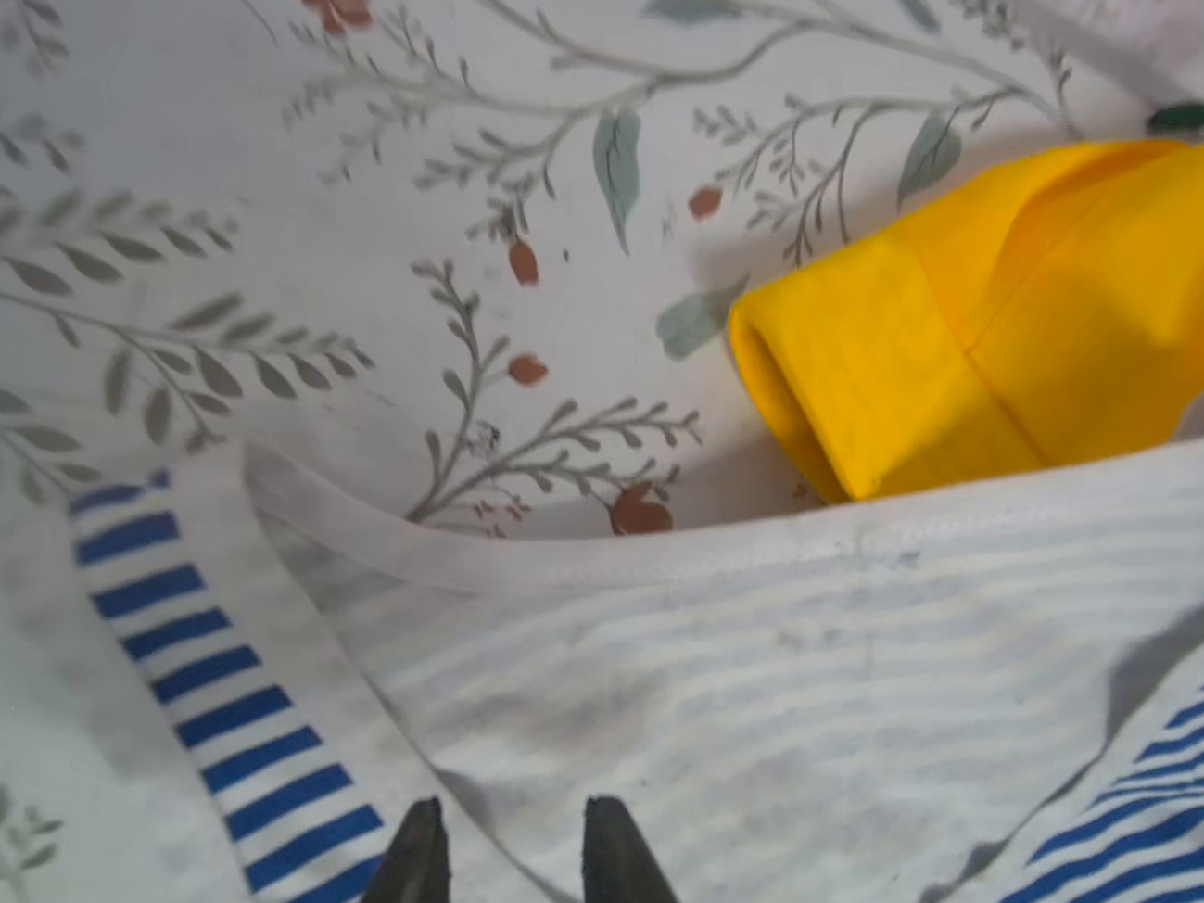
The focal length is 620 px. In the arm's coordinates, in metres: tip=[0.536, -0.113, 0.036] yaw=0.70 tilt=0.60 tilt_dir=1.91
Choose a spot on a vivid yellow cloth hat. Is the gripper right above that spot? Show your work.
Vivid yellow cloth hat: pixel (1010, 336)
Where the gripper would land: (476, 755)
Gap right in the image ≈ 0.126 m
Gap up in the image ≈ 0.087 m
Image right, in the arm's axes = (cos(yaw), sin(yaw)) = (cos(0.70), sin(0.70)) = (0.765, 0.644)
Image up, in the arm's axes = (-sin(yaw), cos(yaw)) = (-0.644, 0.765)
Move = gap right * image right + gap up * image up = 0.126 * (0.765, 0.644) + 0.087 * (-0.644, 0.765) = (0.040, 0.148) m
Goal = tip + move = (0.536, -0.113) + (0.040, 0.148) = (0.576, 0.035) m
Length of the move = sqrt(0.040^2 + 0.148^2) = 0.153 m
Lined up (within 0.02 m)? 0.153 >= 0.02, so no
